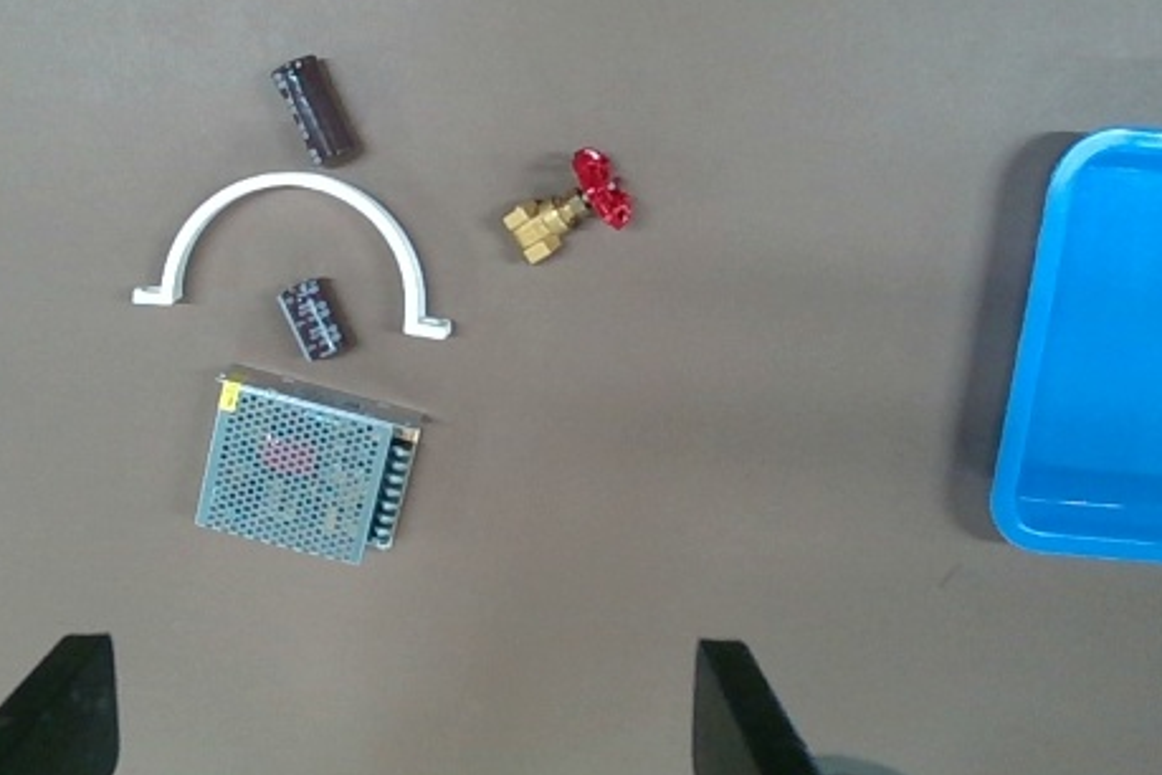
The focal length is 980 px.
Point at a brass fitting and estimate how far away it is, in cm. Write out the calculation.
Pixel: (540, 224)
Endpoints: (517, 240), (584, 200)
Size in pixels = √((584 − 517)² + (240 − 200)²) = 78 px
Actual size ≈ 4.7 cm
Depth = focal length × actual size / size in pixels = 980 × 4.7 / 78 = 59.1 cm
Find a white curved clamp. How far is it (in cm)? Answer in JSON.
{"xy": [150, 297], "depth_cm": 61.2}
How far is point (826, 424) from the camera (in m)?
0.64
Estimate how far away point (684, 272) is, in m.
0.62
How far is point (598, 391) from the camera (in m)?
0.64
